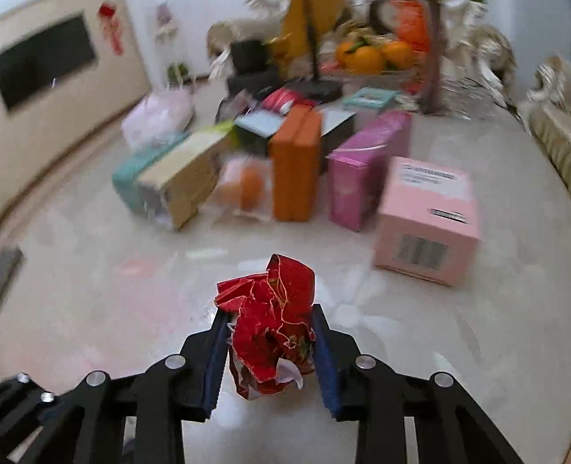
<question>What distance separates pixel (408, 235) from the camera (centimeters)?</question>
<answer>14.4</answer>
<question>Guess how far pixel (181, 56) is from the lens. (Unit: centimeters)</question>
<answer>274.7</answer>
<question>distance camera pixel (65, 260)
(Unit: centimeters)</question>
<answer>21.6</answer>
